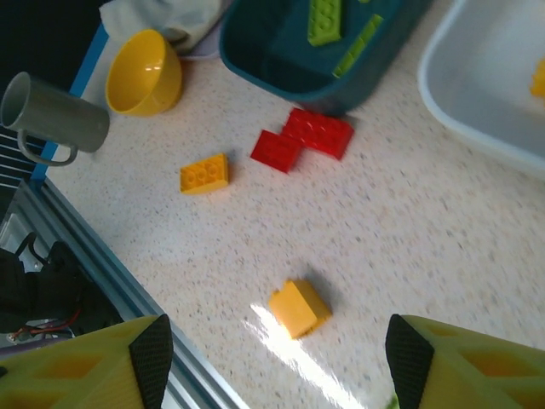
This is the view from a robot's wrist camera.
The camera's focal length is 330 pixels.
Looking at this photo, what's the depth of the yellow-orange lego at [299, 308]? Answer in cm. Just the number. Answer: 27.0
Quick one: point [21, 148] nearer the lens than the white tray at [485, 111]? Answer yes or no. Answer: no
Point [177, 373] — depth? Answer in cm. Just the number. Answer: 36.4
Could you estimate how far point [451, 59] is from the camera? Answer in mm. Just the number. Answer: 244
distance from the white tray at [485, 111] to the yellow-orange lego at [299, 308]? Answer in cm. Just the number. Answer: 21.1
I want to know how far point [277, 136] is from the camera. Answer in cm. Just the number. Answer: 32.4
